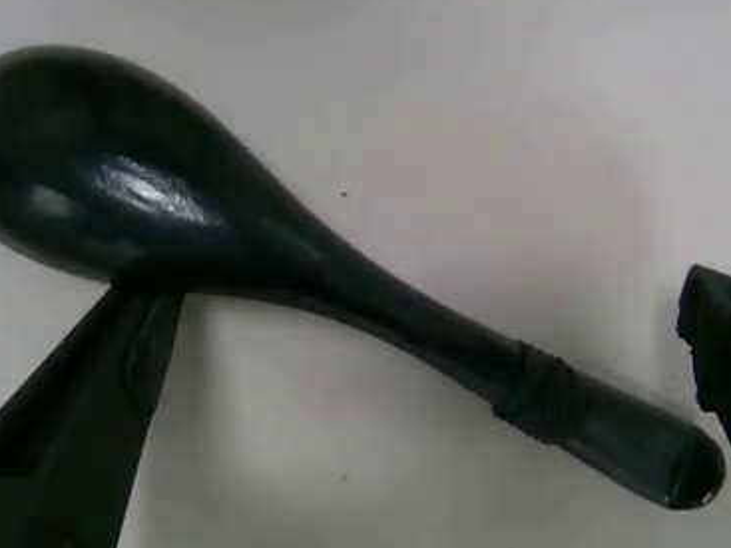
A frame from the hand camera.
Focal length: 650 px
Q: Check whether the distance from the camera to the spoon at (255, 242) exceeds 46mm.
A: Yep.
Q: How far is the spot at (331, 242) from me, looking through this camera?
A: 101mm.
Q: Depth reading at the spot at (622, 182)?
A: 116mm.
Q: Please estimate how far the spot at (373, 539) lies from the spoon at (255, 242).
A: 55mm.
